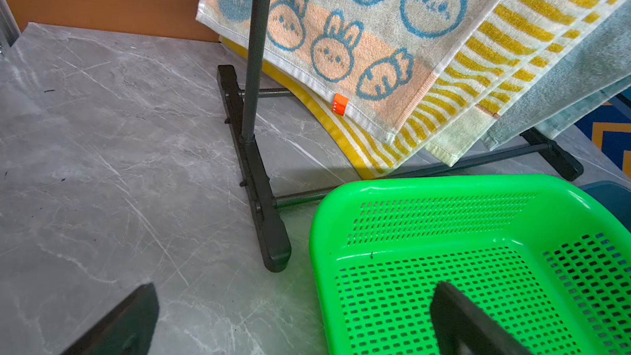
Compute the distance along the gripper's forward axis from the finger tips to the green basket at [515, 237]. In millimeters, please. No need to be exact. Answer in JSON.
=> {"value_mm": 226}
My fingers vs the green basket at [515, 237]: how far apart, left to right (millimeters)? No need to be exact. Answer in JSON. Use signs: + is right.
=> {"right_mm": 302}
